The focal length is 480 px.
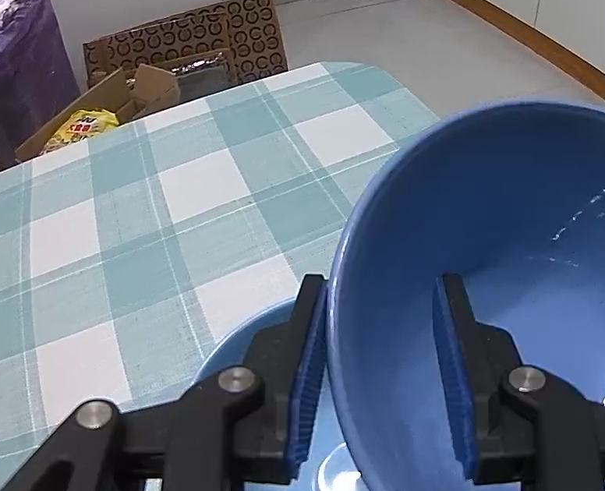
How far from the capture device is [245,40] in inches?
44.06

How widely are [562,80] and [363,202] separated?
1.441 m

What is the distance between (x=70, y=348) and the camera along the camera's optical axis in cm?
35.0

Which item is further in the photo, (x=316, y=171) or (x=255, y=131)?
(x=255, y=131)

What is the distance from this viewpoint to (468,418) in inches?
3.08

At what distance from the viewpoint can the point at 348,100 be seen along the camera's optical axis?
1.687 feet

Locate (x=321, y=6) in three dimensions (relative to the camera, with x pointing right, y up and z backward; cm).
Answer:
(5.3, 93.3, -171.5)

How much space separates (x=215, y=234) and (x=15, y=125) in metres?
0.642

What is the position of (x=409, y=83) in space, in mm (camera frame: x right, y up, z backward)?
(307, 469, -1307)

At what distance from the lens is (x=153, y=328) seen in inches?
14.06

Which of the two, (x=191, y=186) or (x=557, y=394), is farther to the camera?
(x=191, y=186)

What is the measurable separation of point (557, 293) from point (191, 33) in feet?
3.550

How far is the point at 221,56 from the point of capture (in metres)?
1.055

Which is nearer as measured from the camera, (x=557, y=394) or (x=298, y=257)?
(x=557, y=394)

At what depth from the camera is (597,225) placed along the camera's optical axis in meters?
0.172

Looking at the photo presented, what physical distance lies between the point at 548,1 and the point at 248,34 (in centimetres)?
92.2

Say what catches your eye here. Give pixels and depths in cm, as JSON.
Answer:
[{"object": "large glossy blue ceramic bowl", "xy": [559, 309], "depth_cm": 18.1}, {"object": "teal-and-white checked tablecloth", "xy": [90, 239], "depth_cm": 42.2}]

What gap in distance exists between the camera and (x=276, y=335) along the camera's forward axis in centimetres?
10.6
